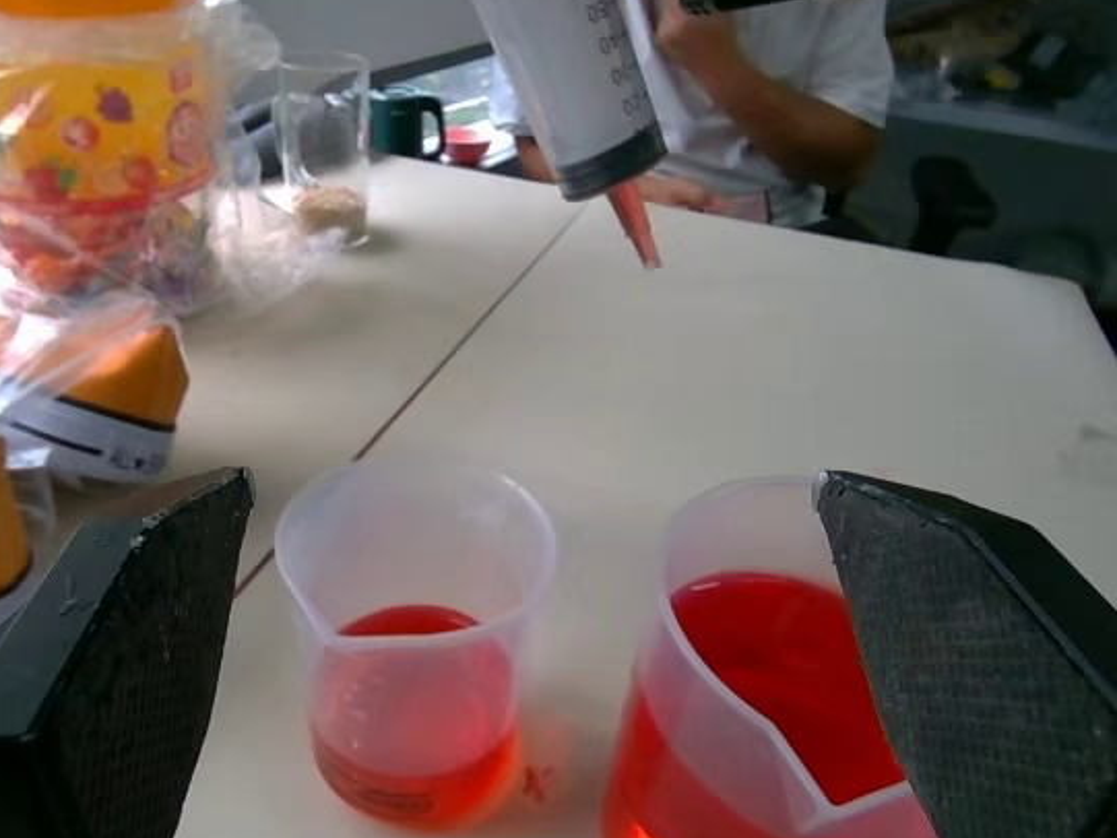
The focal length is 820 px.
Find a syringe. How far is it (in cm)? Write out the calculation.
Pixel: (583, 21)
Edge pixels: (527, 115), (636, 64)
Size in pixels = sqrt((636 - 527)^2 + (115 - 64)^2) = 120 px
Real size ≈ 3.7 cm
Distance from the camera = focal length * real size / size in pixels = 820 * 3.7 / 120 = 25.3 cm
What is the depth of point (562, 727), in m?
0.273
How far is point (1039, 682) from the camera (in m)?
0.064
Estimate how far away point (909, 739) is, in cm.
8.1
